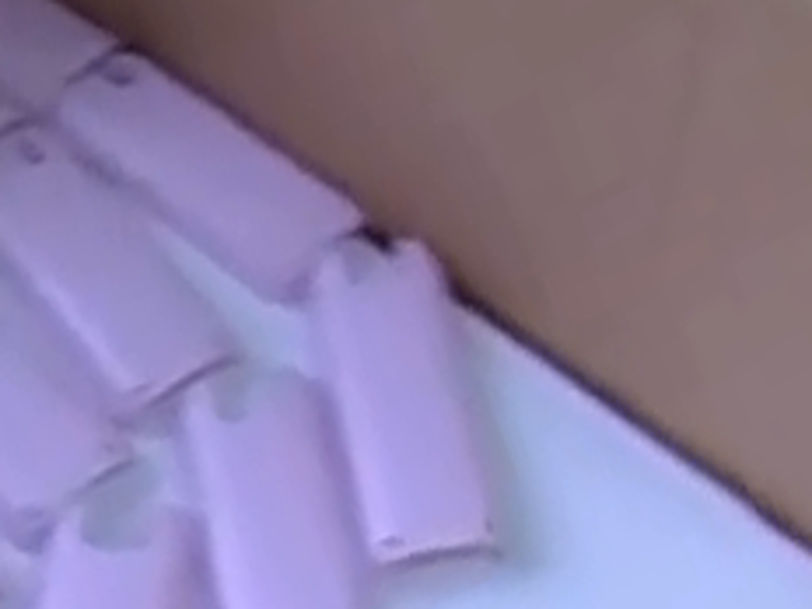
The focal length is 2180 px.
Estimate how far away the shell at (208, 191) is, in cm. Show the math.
Opposite edges: (76, 79), (317, 267)
Actual size ≈ 9.6 cm
Size in pixels = sqrt((317 - 76)^2 + (267 - 79)^2) = 306 px
Depth = focal length * actual size / size in pixels = 2180 * 9.6 / 306 = 68.4 cm
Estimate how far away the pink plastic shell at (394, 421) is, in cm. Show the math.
Opposite edges: (361, 239), (438, 555)
Actual size ≈ 9.4 cm
Size in pixels = sqrt((438 - 361)^2 + (555 - 239)^2) = 325 px
Depth = focal length * actual size / size in pixels = 2180 * 9.4 / 325 = 63.1 cm
